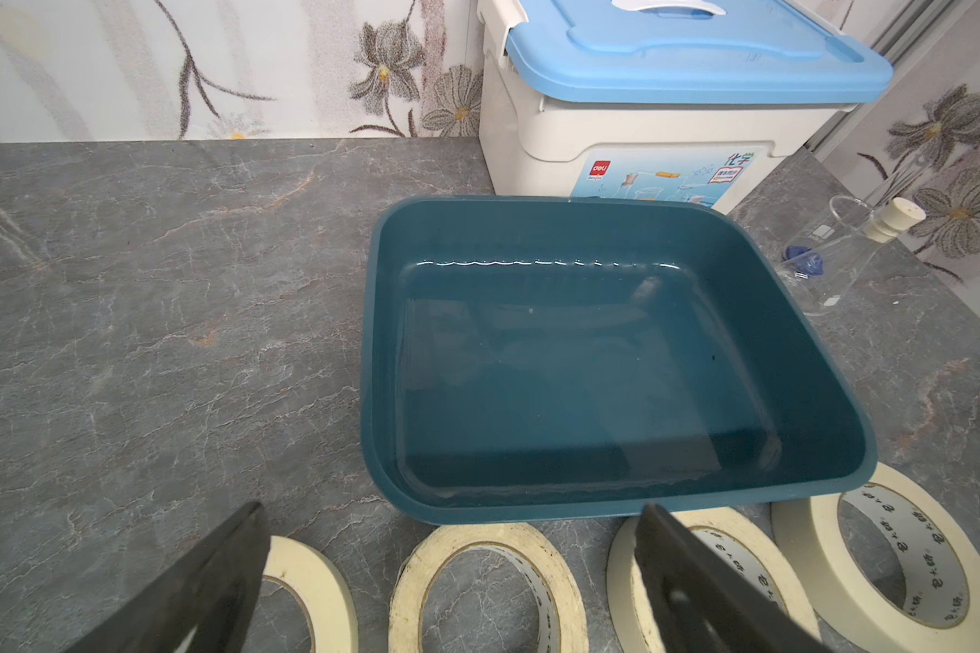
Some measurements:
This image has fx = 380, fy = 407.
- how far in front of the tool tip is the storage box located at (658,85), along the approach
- roughly 249mm
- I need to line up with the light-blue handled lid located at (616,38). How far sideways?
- right 130mm
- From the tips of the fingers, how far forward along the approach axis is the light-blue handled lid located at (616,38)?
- roughly 285mm
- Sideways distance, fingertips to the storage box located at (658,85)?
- right 152mm
